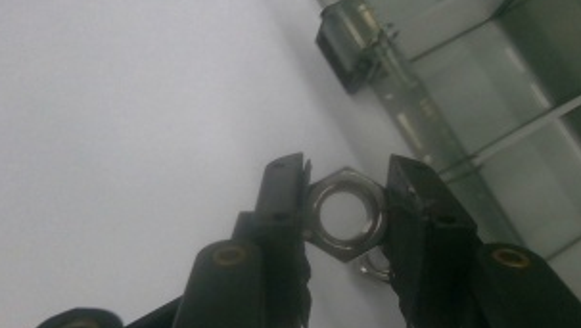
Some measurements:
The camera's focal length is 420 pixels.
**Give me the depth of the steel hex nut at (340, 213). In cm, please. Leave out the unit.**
9.9

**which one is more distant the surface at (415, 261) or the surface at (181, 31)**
surface at (181, 31)

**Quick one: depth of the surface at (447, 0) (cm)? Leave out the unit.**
13.2

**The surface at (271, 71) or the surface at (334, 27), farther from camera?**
surface at (271, 71)

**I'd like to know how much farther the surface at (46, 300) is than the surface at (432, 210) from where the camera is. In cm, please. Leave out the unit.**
8.1

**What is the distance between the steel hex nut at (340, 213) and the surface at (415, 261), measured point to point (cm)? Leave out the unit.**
2.5

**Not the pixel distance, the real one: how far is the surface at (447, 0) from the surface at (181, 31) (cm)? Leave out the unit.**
10.6

